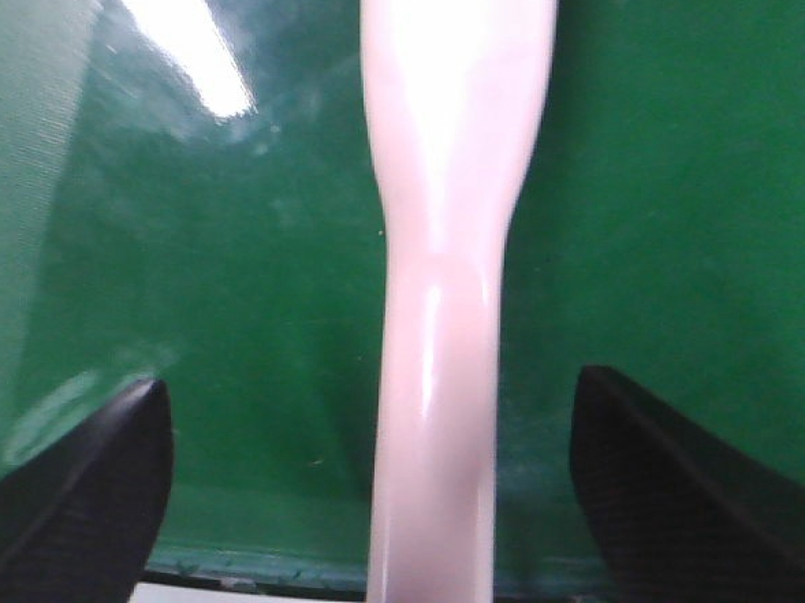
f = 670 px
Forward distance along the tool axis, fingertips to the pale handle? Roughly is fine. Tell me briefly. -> 47 mm in the pointing direction.
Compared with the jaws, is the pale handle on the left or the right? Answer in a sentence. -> That's right.
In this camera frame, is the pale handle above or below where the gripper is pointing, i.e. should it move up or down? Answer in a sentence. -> Go up to aim at the pale handle.
